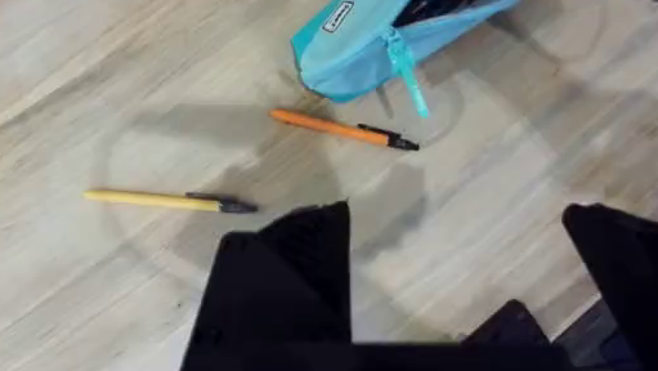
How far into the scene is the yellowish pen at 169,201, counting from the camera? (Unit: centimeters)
It's about 42.4 cm away.

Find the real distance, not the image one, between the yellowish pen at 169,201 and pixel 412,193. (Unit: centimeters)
They're about 23.0 cm apart.

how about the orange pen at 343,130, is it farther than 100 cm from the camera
No.

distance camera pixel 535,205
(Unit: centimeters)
It's roughly 49.2 cm from the lens.

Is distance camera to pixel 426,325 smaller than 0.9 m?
Yes.

